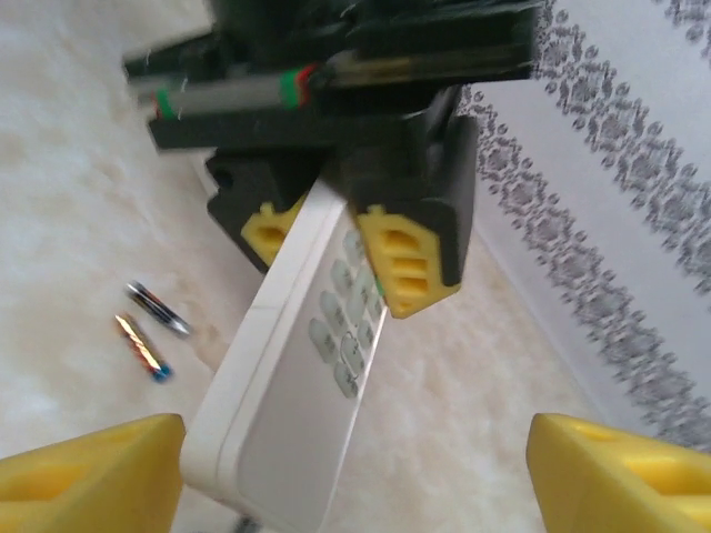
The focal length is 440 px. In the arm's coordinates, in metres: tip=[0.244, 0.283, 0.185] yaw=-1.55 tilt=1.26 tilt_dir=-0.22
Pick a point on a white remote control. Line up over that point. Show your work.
White remote control: at (300, 366)
Where the gripper would land: (320, 455)
Error right in the picture ≈ -0.016 m
Error up in the picture ≈ 0.011 m
Picture right, in the arm's axes = (cos(yaw), sin(yaw)) = (cos(-1.55), sin(-1.55)) = (0.021, -1.000)
Picture up, in the arm's axes = (-sin(yaw), cos(yaw)) = (1.000, 0.021)
Move = error right * picture right + error up * picture up = -0.016 * (0.021, -1.000) + 0.011 * (1.000, 0.021) = (0.011, 0.016) m
Goal = tip + move = (0.244, 0.283) + (0.011, 0.016) = (0.255, 0.299) m
Distance to move = sqrt(0.011^2 + 0.016^2) = 0.019 m
Lined up already (within 0.02 m)? 0.019 < 0.02, so yes
